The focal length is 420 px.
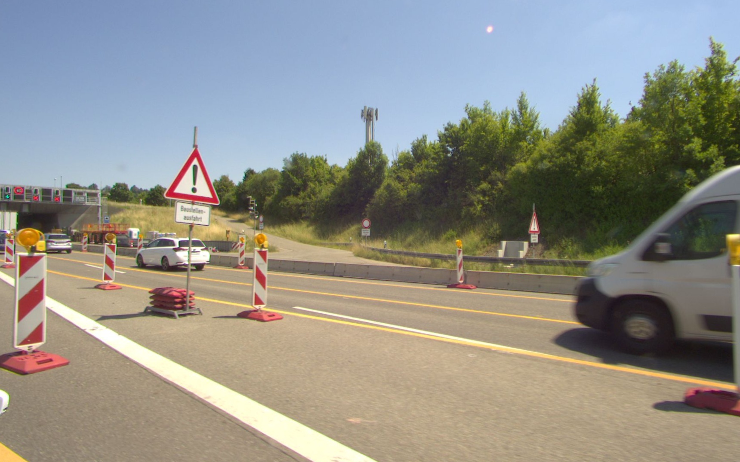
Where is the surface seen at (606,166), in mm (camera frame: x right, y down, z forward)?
(13676, -3579, 23979)

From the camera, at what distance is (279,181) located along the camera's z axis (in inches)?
2712

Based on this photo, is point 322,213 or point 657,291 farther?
point 322,213

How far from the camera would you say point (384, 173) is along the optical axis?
174 ft

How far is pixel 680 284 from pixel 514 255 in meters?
20.5

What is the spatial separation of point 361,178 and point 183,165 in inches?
1861

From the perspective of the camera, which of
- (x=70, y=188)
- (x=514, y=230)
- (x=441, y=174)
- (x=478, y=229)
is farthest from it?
(x=70, y=188)

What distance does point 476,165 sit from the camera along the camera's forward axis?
33.0 metres

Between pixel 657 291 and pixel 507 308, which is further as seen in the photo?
pixel 507 308

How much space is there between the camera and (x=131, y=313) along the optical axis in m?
8.40

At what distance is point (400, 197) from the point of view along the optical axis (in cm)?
4314

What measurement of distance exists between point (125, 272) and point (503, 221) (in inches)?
868

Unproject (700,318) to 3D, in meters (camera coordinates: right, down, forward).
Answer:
(4.08, 1.04, 5.10)

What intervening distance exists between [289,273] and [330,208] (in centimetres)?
4141

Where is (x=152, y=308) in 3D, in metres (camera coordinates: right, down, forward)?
(-4.22, 1.45, 8.33)

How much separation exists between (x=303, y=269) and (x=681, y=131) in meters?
19.4

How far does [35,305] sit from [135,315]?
10.1 ft

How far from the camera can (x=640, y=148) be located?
71.9 feet

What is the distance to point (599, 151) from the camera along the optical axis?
24811mm

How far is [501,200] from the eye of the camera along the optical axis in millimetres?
30246

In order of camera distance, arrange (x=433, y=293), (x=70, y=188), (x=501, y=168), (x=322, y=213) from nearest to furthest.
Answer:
(x=433, y=293) < (x=501, y=168) < (x=322, y=213) < (x=70, y=188)

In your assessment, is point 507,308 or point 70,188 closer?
point 507,308

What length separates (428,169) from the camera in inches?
1665
